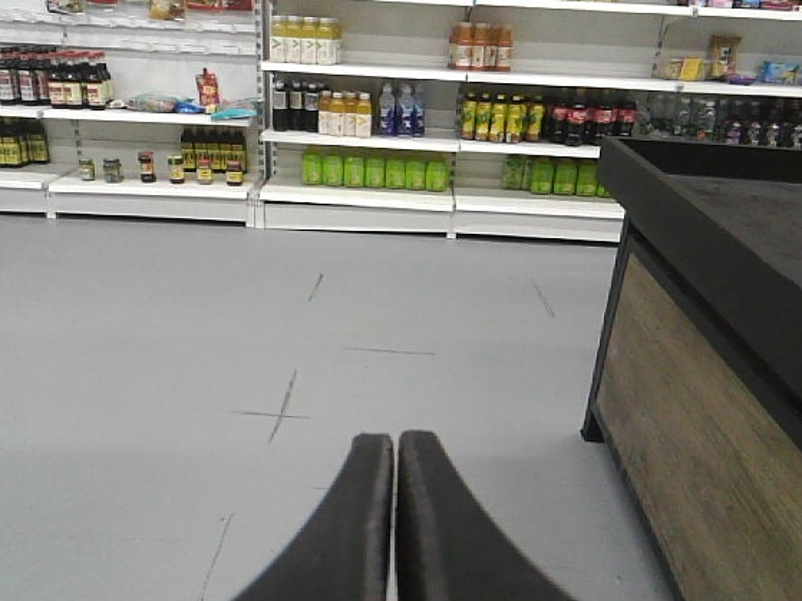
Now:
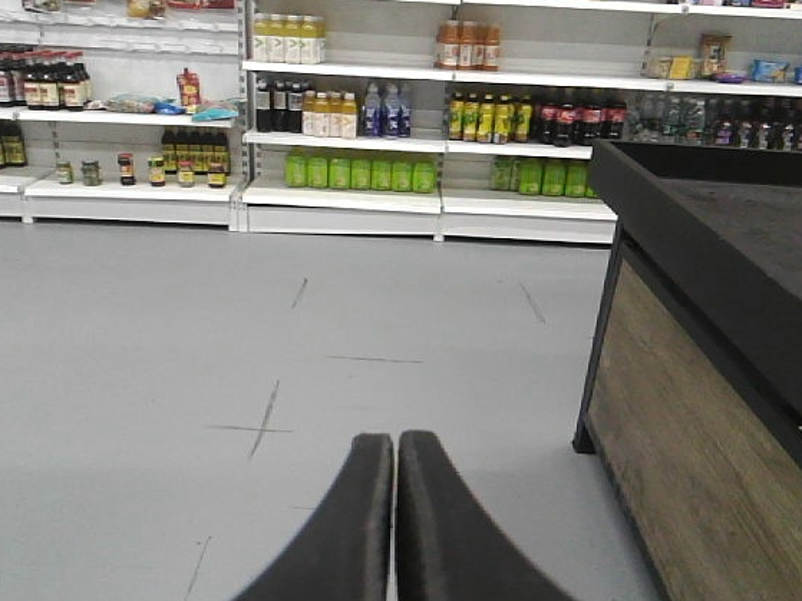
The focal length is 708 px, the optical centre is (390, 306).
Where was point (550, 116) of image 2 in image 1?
[561, 116]
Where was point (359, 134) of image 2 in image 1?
[373, 133]
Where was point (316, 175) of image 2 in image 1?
[331, 173]
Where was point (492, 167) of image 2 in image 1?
[504, 166]
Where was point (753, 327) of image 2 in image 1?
[750, 309]
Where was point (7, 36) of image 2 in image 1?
[32, 37]
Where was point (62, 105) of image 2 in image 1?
[85, 104]
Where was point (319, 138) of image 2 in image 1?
[334, 137]
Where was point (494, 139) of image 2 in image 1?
[506, 139]
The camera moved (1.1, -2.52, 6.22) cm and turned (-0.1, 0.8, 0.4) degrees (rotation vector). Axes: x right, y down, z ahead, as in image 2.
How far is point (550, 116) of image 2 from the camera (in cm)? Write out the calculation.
In image 1: (561, 116)
Lens distortion: small
With the camera's turn undone = (561, 116) rotated by (0.1, -0.8, -0.4) degrees = (549, 114)
Parallax in y = 114 - 116 = -2 px, too small to triangulate
Estimated depth ≈ 309.3 cm
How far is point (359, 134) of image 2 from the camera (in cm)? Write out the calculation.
In image 1: (373, 133)
Lens distortion: small
With the camera's turn undone = (373, 133) rotated by (0.1, -0.8, -0.4) degrees = (362, 132)
Parallax in x = 362 - 359 = 3 px, too small to triangulate
Estimated depth ≈ 312.2 cm
